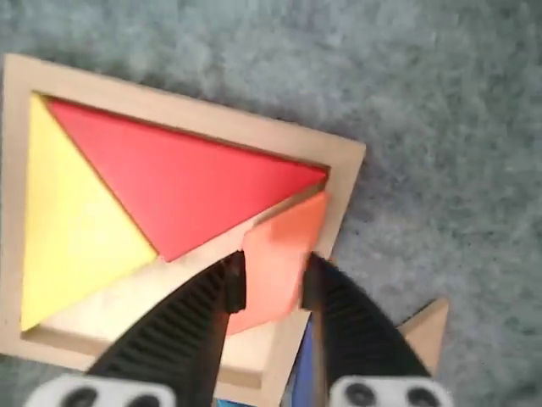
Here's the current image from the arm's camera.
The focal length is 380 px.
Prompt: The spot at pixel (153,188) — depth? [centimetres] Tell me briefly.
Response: The spot at pixel (153,188) sits 14 centimetres from the camera.

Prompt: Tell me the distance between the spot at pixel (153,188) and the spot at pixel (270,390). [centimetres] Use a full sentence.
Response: The Euclidean distance from the spot at pixel (153,188) to the spot at pixel (270,390) measures 10 centimetres.

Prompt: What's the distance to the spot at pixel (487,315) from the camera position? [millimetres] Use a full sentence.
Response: From the lens, the spot at pixel (487,315) is about 165 millimetres away.

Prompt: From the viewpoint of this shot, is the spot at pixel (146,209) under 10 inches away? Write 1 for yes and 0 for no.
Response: 1

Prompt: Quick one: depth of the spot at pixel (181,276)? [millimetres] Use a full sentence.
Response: The distance between the lens and the spot at pixel (181,276) is 160 millimetres.

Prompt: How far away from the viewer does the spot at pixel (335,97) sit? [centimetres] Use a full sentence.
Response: The spot at pixel (335,97) has a depth from the camera of 14 centimetres.

